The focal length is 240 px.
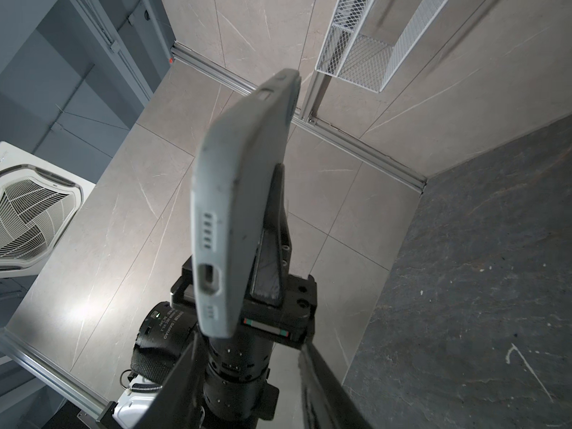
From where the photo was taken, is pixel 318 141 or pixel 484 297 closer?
pixel 484 297

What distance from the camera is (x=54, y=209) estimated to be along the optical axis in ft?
5.84

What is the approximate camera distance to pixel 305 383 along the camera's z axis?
0.08 meters

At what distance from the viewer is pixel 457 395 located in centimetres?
39.0

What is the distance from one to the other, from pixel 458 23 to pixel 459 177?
1.058 ft

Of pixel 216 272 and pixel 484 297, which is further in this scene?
pixel 484 297

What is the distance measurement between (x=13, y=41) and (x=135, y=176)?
1605 millimetres

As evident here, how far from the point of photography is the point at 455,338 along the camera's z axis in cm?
44.0

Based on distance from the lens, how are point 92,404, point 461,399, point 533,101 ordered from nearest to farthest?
1. point 461,399
2. point 533,101
3. point 92,404

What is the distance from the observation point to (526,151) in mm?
509

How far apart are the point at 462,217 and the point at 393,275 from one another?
0.21 m

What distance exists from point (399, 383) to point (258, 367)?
0.43 m

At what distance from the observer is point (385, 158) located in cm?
83.4

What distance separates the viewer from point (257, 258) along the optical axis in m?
0.14

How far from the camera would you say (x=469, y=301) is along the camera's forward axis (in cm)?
45.4

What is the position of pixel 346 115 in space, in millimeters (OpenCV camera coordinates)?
(174, -277, 752)

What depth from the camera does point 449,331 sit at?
456 mm

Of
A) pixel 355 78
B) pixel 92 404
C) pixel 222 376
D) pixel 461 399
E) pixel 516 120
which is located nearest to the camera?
pixel 222 376

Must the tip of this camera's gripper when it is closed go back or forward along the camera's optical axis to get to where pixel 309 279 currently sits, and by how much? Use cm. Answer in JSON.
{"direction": "forward", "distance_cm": 11.0}

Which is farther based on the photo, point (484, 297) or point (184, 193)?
point (184, 193)

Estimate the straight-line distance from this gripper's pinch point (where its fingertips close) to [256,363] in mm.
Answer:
105

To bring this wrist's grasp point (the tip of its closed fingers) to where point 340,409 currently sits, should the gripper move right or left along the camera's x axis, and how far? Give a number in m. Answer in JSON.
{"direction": "right", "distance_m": 0.028}

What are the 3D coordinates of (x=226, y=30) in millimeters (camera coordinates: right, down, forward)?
(-168, -478, 650)

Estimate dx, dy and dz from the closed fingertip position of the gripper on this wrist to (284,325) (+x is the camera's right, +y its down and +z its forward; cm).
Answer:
(1.3, 1.3, 5.5)

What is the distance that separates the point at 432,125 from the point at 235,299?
71.9 cm

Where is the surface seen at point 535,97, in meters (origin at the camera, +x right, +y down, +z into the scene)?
(0.433, -0.194, 0.498)

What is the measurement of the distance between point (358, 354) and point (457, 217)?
1.269ft
